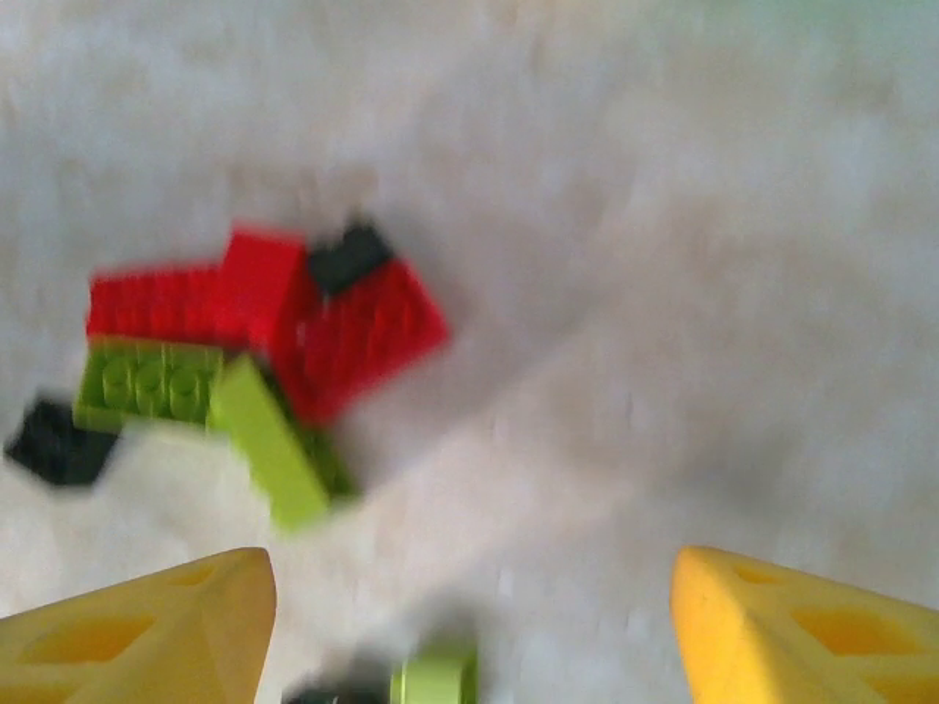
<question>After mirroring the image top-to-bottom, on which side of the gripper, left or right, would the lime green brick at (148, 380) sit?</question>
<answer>left</answer>
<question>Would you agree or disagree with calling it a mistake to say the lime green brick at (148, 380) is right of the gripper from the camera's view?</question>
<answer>agree</answer>
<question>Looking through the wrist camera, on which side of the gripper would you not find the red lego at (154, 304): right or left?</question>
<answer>right</answer>
